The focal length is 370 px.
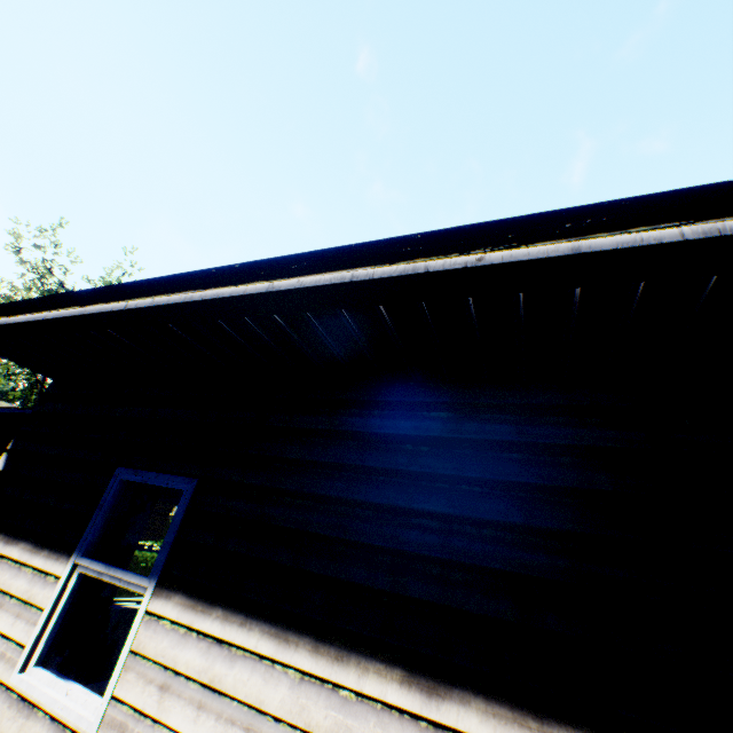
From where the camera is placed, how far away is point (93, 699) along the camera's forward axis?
2498 mm

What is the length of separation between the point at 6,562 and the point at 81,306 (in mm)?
2676

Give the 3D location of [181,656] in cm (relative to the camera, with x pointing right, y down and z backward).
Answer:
(-119, 186, -235)

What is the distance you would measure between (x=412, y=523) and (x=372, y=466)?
0.46 meters

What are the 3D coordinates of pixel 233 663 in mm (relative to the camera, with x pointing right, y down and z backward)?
(-808, 1801, -2221)

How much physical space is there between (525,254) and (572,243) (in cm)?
16

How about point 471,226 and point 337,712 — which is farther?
point 337,712

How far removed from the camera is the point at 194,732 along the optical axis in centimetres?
211

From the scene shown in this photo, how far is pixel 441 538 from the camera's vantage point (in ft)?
7.05

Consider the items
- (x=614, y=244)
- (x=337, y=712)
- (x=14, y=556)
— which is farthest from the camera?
(x=14, y=556)

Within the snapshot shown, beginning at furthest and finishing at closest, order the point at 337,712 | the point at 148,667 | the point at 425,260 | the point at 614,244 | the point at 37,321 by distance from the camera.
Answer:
the point at 37,321 → the point at 148,667 → the point at 337,712 → the point at 425,260 → the point at 614,244

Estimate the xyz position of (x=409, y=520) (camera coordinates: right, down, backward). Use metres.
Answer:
(0.27, 0.95, -2.27)

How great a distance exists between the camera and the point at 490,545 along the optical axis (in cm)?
204

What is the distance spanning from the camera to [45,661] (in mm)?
2900

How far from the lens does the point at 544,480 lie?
6.91 ft

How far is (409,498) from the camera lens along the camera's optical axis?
2.33 meters

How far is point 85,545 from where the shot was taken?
3111 mm

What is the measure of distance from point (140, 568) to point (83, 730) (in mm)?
12628

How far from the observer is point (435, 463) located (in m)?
2.38

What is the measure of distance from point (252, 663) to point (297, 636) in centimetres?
32

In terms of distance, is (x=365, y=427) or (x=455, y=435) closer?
(x=455, y=435)

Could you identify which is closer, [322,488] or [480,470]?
[480,470]

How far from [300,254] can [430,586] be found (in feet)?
6.29
